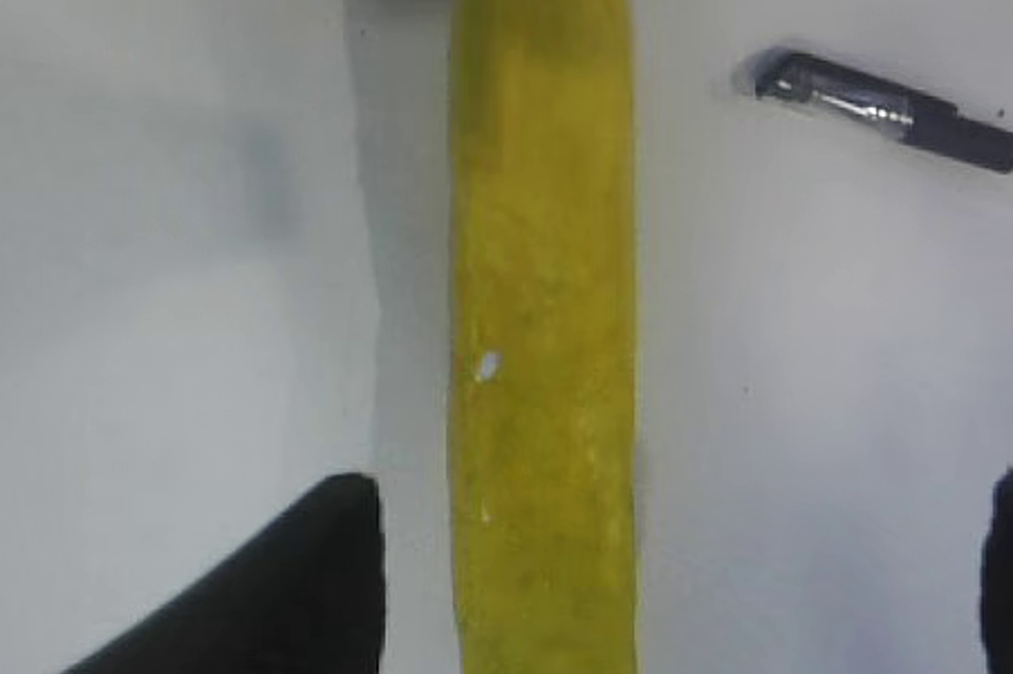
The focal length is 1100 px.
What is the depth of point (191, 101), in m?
0.223
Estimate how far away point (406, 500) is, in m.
0.246
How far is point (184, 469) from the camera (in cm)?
23.2
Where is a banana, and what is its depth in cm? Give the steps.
Location: (543, 153)
Opposite edges: (454, 337), (633, 335)
Size in pixels = √((633 - 454)² + (337 - 335)²) = 179 px
Physical size ≈ 3.6 cm
Distance = focal length × physical size / size in pixels = 1100 × 3.6 / 179 = 22.1 cm
